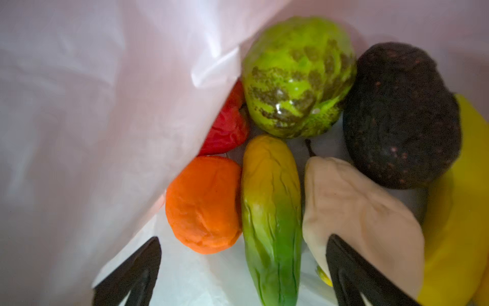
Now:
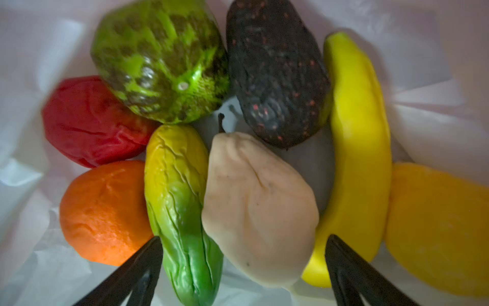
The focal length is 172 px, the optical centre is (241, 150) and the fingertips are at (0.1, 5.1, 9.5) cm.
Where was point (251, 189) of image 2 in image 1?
[365, 208]
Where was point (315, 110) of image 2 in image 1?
[446, 166]
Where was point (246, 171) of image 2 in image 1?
[354, 192]
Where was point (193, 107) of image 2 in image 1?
[309, 129]
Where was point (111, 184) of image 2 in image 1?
[220, 177]
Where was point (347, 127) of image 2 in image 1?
[459, 179]
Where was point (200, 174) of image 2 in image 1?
[298, 190]
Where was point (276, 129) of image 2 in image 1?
[405, 173]
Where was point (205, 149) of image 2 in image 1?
[296, 165]
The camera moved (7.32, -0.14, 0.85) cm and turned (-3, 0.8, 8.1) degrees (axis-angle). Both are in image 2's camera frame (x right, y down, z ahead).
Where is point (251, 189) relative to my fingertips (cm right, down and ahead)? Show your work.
Match in image 1: (365, 208)
Lens distortion: small
Corrected for the turn = (365, 208) rotated by (3, -0.8, -8.1) degrees = (366, 180)
Parallax in x = 366 - 251 = 115 px
Pixels from centre = 366 - 241 = 125 px
Depth = (focal length * move right - pixels from centre * move ahead) / parallax = (172 * 7.32 - 125 * 0.85) / 115 = (1259.04 - 106.25) / 115 = 1152.79 / 115 = 10.0 cm
Right of the camera ≈ 0.6 cm
Down from the camera ≈ 2.1 cm
Offset = (right, down, depth) - fingertips = (0.6, 2.1, 10.0) - (0.1, 5.1, 9.5) = (0.5, -3.0, 0.5) cm
Between the fingers? no
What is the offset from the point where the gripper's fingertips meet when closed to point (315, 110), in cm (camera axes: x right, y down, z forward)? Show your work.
Match in image 1: (446, 166)
Lens distortion: small
Corrected for the turn = (446, 166) rotated by (3, -0.8, -8.1) degrees = (440, 128)
Parallax in x = 440 - 315 = 125 px
Pixels from centre = 440 - 241 = 199 px
Depth = (focal length * move right - pixels from centre * move ahead) / parallax = (172 * 7.32 - 199 * 0.85) / 125 = (1259.04 - 169.15) / 125 = 1089.89 / 125 = 8.7 cm
Right of the camera = (x - centre x) * depth / focal length = (315 - 241) * 8.7 / 172 = 3.7 cm
Down from the camera = (y - centre y) * depth / focal length = (110 - 150) * 8.7 / 172 = -2.0 cm
Offset = (right, down, depth) - fingertips = (3.7, -2.0, 8.7) - (0.1, 5.1, 9.5) = (3.6, -7.1, -0.8) cm
Between the fingers? no
